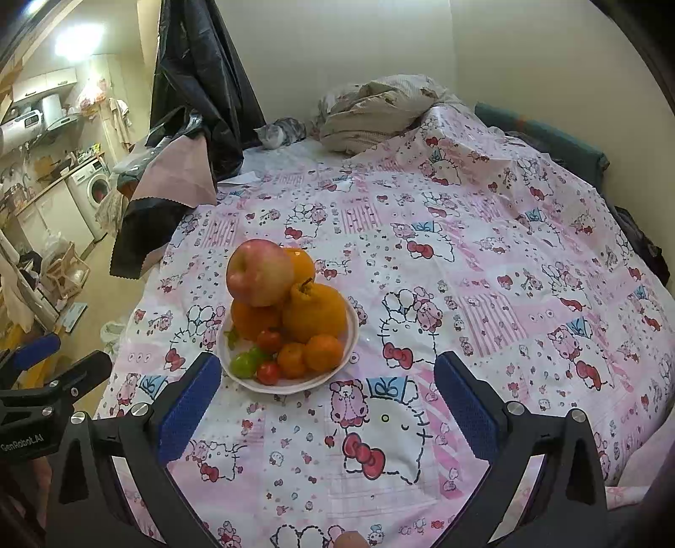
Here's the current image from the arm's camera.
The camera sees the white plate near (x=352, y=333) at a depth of 33.9 centimeters.
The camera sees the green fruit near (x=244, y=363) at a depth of 29.0 centimeters.
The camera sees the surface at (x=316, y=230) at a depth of 56.5 centimeters.
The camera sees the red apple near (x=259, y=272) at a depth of 27.3 centimeters.
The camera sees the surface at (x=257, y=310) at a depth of 32.8 centimeters.
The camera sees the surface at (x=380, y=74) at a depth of 121.7 centimeters.
